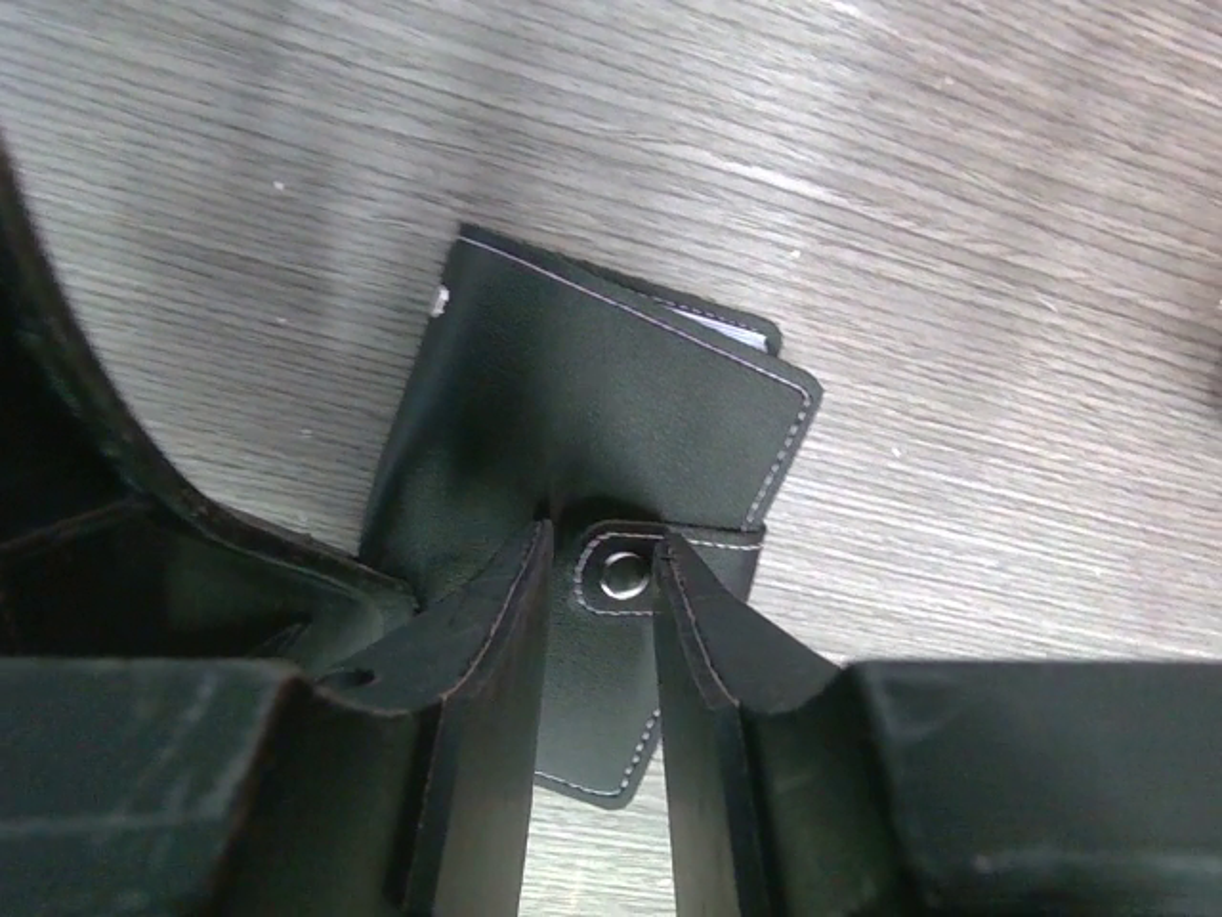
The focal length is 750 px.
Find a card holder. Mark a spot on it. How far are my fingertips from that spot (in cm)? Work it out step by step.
Where the fingertips would meet: pixel (599, 548), depth ≈ 14.9 cm
Card holder: pixel (583, 396), depth ≈ 14.9 cm
Forward = object depth − fingertip depth = 14.9 − 14.9 = 0.0 cm
Right of the fingertips ≈ -0.3 cm
Down from the fingertips ≈ -3.0 cm
Total distance = √(forward² + right² + down²) = √(0.0² + (-0.3)² + (-3.0)²) = 3.0 cm
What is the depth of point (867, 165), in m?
0.160
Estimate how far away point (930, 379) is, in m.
0.174
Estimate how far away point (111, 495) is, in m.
0.071
